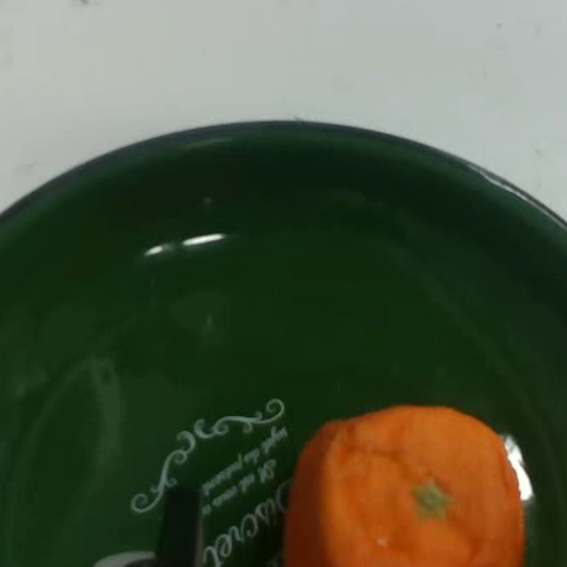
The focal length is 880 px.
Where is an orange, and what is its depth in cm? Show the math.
Pixel: (403, 520)
Endpoints: (286, 533), (522, 522)
Size in pixels = √((522 - 286)² + (533 - 522)²) = 236 px
True size ≈ 5.7 cm
Distance from the camera = focal length × true size / size in pixels = 880 × 5.7 / 236 = 21.3 cm
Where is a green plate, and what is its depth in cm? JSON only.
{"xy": [214, 292], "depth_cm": 27.2}
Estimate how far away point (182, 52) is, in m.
0.312
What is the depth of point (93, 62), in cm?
31.2
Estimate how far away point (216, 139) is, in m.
0.259
